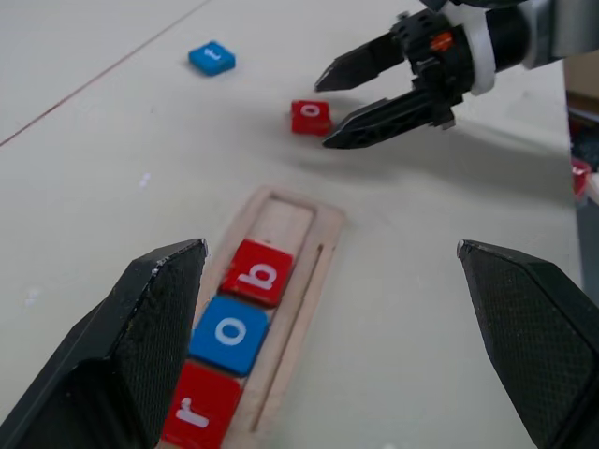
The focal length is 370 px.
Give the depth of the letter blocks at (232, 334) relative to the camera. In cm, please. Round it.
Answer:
The camera sees the letter blocks at (232, 334) at a depth of 18 centimeters.
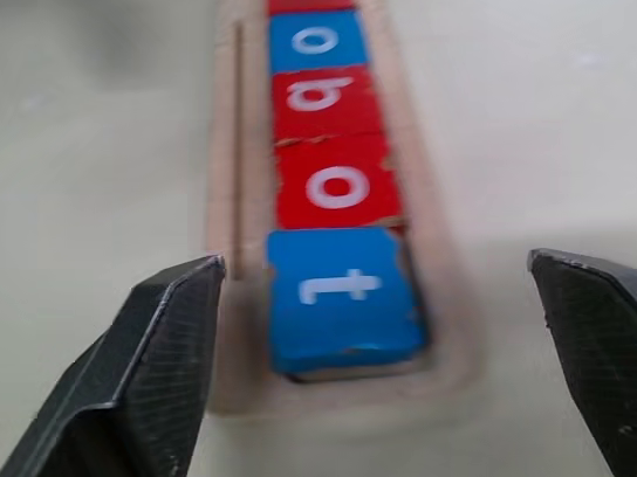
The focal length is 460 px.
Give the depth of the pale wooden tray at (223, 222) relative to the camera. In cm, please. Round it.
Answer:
The camera sees the pale wooden tray at (223, 222) at a depth of 12 centimeters.
